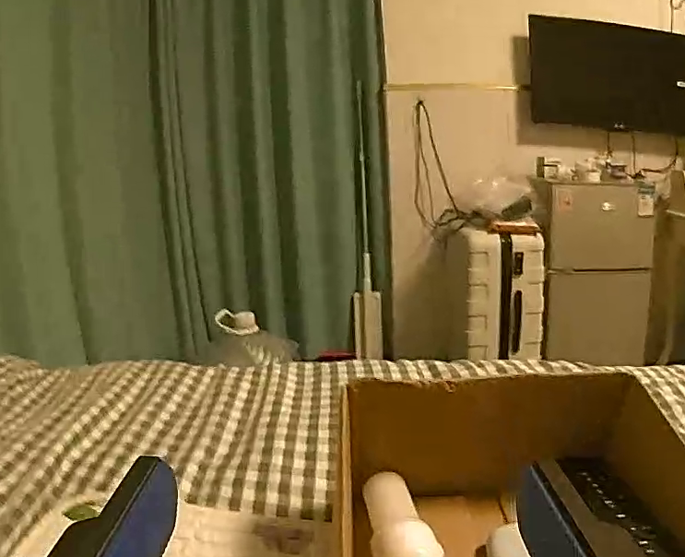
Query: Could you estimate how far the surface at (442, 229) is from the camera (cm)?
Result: 219.0 cm.
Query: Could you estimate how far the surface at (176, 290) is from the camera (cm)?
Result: 232.1 cm.
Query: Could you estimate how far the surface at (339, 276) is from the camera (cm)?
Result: 232.9 cm.
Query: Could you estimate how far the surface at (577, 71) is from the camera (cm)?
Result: 194.7 cm.
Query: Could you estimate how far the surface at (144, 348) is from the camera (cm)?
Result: 200.6 cm.
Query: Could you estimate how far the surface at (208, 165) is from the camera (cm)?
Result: 225.3 cm.
